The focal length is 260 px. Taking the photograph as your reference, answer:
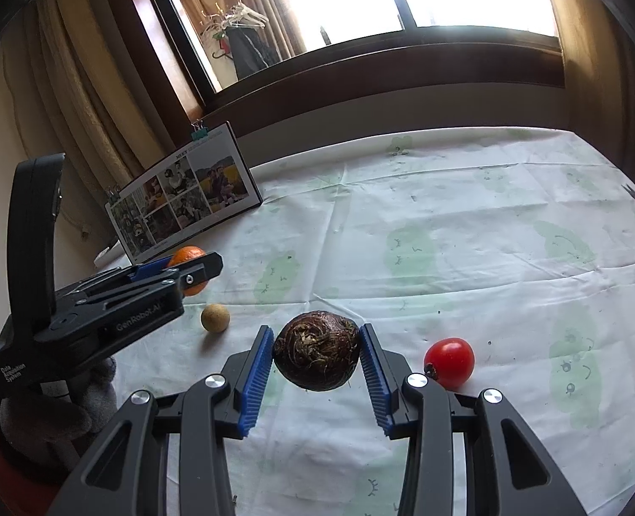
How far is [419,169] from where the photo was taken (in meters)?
0.302

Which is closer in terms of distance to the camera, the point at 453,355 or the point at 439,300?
the point at 453,355

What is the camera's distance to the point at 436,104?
0.525 meters

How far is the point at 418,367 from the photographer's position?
13.7cm

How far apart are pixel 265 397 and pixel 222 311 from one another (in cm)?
8.8

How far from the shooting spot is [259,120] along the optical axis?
26.30 inches

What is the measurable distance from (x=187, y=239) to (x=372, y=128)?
0.523 metres

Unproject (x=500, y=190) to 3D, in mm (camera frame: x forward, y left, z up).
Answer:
(223, -198, 75)

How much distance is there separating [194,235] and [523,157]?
51.8cm

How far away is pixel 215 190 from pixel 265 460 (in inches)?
14.27

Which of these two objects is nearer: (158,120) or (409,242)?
(409,242)

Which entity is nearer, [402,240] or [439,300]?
[439,300]

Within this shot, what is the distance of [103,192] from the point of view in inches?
28.16

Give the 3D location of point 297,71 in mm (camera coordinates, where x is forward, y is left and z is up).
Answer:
(637, 59, 564)

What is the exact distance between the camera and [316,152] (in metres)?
0.408

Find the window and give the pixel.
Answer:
[360, 12]

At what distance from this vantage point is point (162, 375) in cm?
19.6

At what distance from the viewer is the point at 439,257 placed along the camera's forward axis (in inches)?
7.58
